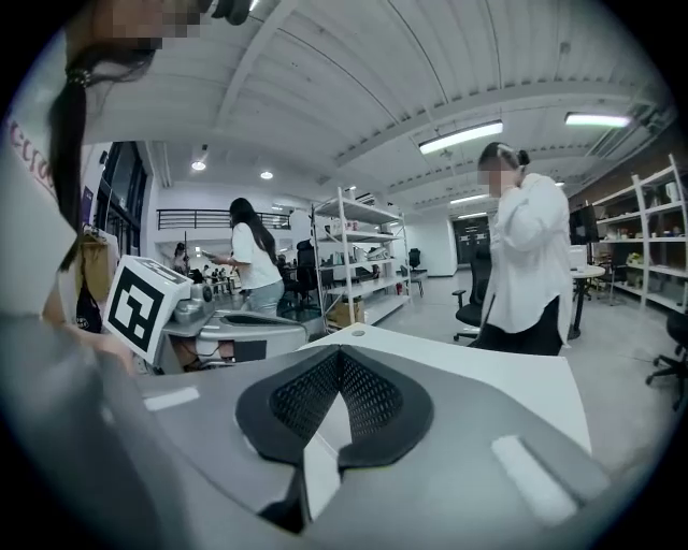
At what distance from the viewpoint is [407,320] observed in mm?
2062

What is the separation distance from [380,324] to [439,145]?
91.36 inches

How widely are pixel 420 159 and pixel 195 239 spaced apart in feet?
22.337

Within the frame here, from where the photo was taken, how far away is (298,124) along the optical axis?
137.4 cm

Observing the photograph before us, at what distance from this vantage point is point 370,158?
2.211 metres

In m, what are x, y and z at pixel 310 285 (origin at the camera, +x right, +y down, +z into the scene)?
(-0.447, 0.177, 2.029)

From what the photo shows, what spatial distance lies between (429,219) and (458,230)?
1165 millimetres

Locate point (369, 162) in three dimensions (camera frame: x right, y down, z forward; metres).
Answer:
(0.390, -1.769, 2.334)

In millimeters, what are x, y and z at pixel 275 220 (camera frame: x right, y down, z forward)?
(-2907, -2120, 6314)

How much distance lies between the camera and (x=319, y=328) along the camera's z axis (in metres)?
1.955

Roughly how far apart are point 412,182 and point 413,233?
7.926 ft

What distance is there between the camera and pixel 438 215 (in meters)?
4.653

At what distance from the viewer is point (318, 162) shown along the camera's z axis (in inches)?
78.90

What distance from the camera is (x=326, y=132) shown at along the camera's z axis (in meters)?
1.582

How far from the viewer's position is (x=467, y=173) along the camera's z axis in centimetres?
227.3

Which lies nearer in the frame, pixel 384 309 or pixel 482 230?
pixel 384 309

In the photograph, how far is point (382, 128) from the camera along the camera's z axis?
1.549 meters

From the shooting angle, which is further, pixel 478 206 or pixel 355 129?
pixel 478 206

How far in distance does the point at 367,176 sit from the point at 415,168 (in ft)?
2.969

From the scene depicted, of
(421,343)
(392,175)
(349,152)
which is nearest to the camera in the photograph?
(421,343)

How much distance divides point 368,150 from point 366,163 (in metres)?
0.642

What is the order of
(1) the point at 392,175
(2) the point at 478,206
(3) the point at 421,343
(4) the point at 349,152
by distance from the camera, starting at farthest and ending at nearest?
(2) the point at 478,206
(1) the point at 392,175
(4) the point at 349,152
(3) the point at 421,343
